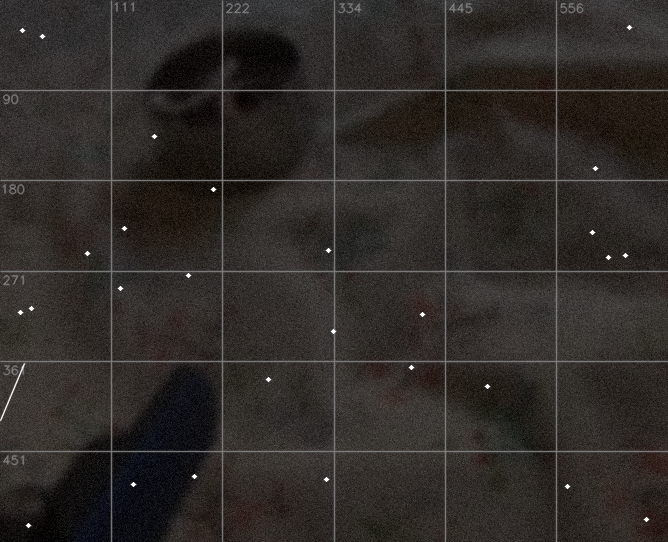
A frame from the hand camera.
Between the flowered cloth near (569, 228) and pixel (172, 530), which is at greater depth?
It would be the flowered cloth near (569, 228).

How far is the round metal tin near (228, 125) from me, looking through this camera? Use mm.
Looks like 321 millimeters.

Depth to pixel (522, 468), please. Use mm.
Pixel (522, 468) sits about 179 millimeters away.

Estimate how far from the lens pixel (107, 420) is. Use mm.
Close to 259 millimeters.

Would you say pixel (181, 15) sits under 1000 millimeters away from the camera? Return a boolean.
true

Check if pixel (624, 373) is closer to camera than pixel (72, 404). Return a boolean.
true

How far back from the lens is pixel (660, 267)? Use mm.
Close to 226 millimeters.

